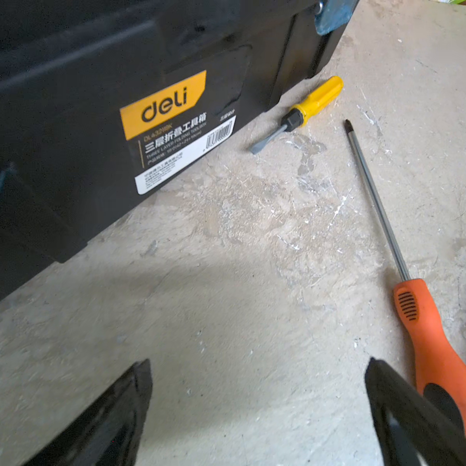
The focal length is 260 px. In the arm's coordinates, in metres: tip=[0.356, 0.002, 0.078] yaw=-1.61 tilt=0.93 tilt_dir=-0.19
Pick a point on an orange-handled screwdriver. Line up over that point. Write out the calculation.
Orange-handled screwdriver: at (445, 382)
Going straight down, the gripper lands at: (240, 370)
Gap right in the picture ≈ 0.117 m
Gap up in the picture ≈ -0.006 m
Picture right, in the arm's axes = (cos(yaw), sin(yaw)) = (cos(-1.61), sin(-1.61)) = (-0.039, -0.999)
Picture up, in the arm's axes = (-sin(yaw), cos(yaw)) = (0.999, -0.039)
Move = gap right × picture right + gap up × picture up = 0.117 × (-0.039, -0.999) + (-0.006) × (0.999, -0.039) = (-0.011, -0.117) m
New position = tip + move = (0.356, 0.002) + (-0.011, -0.117) = (0.345, -0.115) m
Length of the move = √((-0.011)² + (-0.117)²) = 0.118 m
Lined up to begin with (within 0.02 m)? 0.118 ≥ 0.02, so no
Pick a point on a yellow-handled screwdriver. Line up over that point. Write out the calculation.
Yellow-handled screwdriver: at (326, 93)
Going straight down, the gripper lands at: (240, 370)
Gap right in the picture ≈ 0.070 m
Gap up in the picture ≈ 0.216 m
Picture right, in the arm's axes = (cos(yaw), sin(yaw)) = (cos(-1.61), sin(-1.61)) = (-0.039, -0.999)
Picture up, in the arm's axes = (-sin(yaw), cos(yaw)) = (0.999, -0.039)
Move = gap right × picture right + gap up × picture up = 0.070 × (-0.039, -0.999) + 0.216 × (0.999, -0.039) = (0.213, -0.078) m
New position = tip + move = (0.356, 0.002) + (0.213, -0.078) = (0.569, -0.076) m
Length of the move = √(0.213² + (-0.078)²) = 0.227 m
Lined up to begin with (within 0.02 m)? 0.227 ≥ 0.02, so no
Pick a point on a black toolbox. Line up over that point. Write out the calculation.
Black toolbox: at (85, 96)
Going straight down, the gripper lands at: (240, 370)
Gap right in the picture ≈ -0.066 m
Gap up in the picture ≈ 0.077 m
Picture right, in the arm's axes = (cos(yaw), sin(yaw)) = (cos(-1.61), sin(-1.61)) = (-0.039, -0.999)
Picture up, in the arm's axes = (-sin(yaw), cos(yaw)) = (0.999, -0.039)
Move = gap right × picture right + gap up × picture up = -0.066 × (-0.039, -0.999) + 0.077 × (0.999, -0.039) = (0.079, 0.063) m
New position = tip + move = (0.356, 0.002) + (0.079, 0.063) = (0.435, 0.065) m
Length of the move = √(0.079² + 0.063²) = 0.101 m
Lined up to begin with (within 0.02 m)? 0.101 ≥ 0.02, so no
